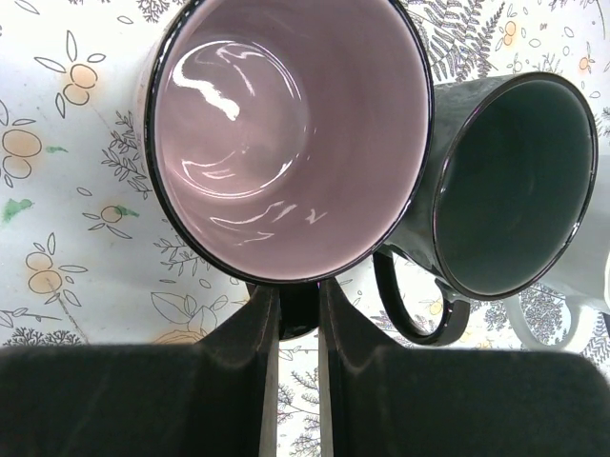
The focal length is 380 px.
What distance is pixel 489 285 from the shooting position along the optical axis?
16.1 cm

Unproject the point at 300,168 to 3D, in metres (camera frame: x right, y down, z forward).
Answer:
(-0.002, -0.029, 0.168)

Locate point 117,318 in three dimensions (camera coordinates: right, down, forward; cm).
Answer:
(-9.3, 4.3, 18.5)

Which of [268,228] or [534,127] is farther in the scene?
[534,127]

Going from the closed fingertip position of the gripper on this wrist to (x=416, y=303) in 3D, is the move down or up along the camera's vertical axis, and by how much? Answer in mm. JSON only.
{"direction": "down", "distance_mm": 31}

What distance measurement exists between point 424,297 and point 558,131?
0.141 meters

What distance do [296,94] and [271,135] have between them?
2.1 centimetres

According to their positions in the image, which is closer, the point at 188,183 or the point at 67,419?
the point at 67,419

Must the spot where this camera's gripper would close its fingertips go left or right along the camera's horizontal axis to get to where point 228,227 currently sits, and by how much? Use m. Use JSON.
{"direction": "left", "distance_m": 0.027}

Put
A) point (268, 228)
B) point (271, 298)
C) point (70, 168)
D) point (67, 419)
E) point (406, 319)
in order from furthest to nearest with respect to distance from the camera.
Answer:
1. point (406, 319)
2. point (70, 168)
3. point (268, 228)
4. point (271, 298)
5. point (67, 419)

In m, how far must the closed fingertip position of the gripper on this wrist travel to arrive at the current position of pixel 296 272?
0.034

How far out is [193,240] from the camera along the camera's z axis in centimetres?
9.9

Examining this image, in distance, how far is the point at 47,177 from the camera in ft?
0.512

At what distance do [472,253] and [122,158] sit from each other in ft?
0.559

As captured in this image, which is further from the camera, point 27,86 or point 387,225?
point 27,86

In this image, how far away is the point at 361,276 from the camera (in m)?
0.239

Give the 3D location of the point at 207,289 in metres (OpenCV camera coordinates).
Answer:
(-0.052, 0.030, 0.199)

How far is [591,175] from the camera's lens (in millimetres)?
160

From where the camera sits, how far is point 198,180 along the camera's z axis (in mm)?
167

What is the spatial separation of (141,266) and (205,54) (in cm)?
10.2

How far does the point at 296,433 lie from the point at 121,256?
0.170m

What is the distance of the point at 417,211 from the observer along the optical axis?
5.43 inches

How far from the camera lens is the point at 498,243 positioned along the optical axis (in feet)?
0.607

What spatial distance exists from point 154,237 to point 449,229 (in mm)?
156

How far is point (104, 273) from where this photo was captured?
0.176m

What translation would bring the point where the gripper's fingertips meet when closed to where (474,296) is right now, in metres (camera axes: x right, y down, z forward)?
(0.070, 0.007, 0.002)

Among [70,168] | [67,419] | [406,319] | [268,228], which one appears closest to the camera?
[67,419]
